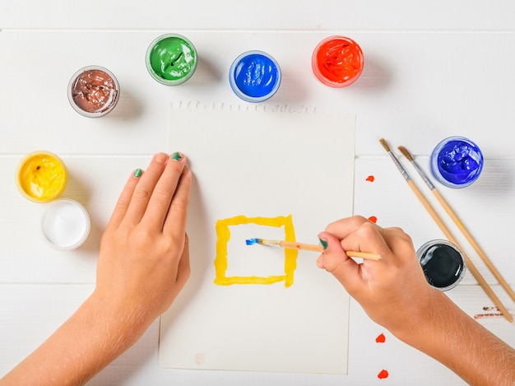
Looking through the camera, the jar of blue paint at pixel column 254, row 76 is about 0.71 metres away.
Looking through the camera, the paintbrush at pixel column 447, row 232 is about 0.71 metres away.
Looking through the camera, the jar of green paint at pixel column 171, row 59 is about 0.71 metres away.
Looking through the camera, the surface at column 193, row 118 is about 0.72 metres away.
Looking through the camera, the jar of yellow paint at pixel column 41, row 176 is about 0.71 metres away.
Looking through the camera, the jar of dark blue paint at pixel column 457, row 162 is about 0.71 metres away.
